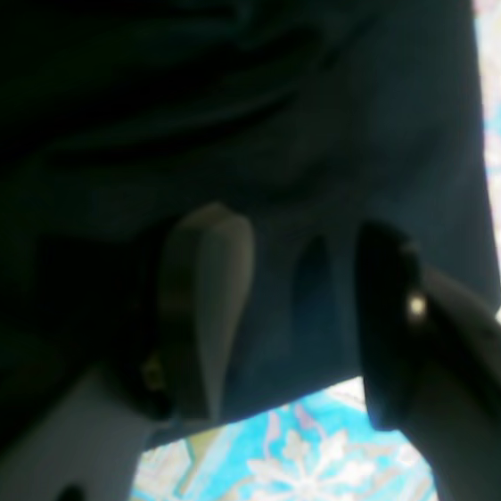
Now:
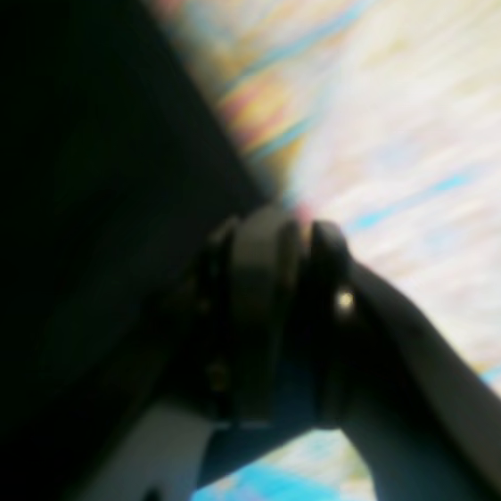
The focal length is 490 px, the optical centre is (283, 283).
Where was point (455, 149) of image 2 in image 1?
out of view
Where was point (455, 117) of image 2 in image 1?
out of view
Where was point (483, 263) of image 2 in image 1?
out of view
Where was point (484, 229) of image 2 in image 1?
out of view
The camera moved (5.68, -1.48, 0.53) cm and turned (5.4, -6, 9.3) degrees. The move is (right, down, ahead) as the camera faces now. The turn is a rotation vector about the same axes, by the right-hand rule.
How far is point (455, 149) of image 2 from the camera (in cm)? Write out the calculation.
Match in image 1: out of view, so can't triangulate
Depth ≈ 21.2 cm
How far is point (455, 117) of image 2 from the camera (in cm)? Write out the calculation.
Match in image 1: out of view, so can't triangulate
Depth ≈ 21.1 cm
